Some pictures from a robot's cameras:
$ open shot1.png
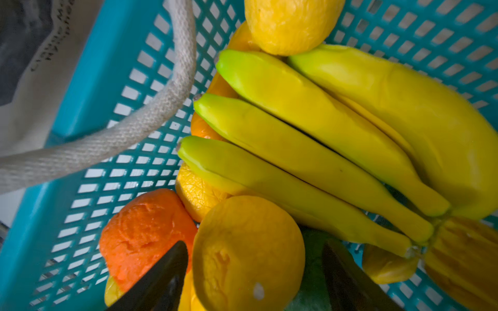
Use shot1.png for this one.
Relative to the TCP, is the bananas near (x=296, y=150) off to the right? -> yes
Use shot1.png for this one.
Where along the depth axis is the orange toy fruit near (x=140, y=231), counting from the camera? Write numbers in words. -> eleven centimetres
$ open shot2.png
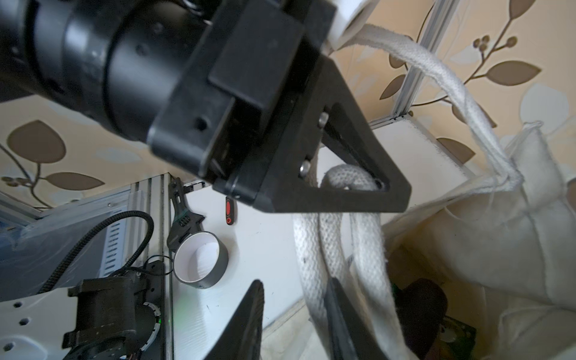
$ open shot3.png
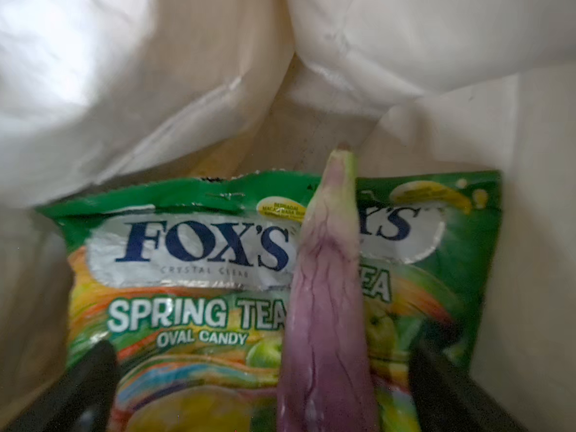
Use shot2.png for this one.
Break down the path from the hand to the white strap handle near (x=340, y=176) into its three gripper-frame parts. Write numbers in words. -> right: two centimetres / up: four centimetres / forward: three centimetres
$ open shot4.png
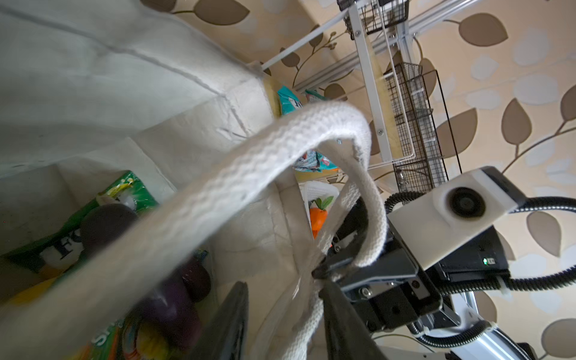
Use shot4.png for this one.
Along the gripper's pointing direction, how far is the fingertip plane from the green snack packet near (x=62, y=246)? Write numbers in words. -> ten centimetres
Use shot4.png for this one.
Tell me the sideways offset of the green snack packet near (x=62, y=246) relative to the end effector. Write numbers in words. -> left: twenty-three centimetres
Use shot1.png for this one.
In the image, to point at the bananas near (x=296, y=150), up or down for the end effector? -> up
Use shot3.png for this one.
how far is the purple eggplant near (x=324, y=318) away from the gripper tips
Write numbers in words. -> three centimetres
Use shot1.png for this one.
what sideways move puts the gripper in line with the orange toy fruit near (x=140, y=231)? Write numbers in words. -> left: seven centimetres
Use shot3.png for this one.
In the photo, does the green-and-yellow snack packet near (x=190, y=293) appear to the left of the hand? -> yes
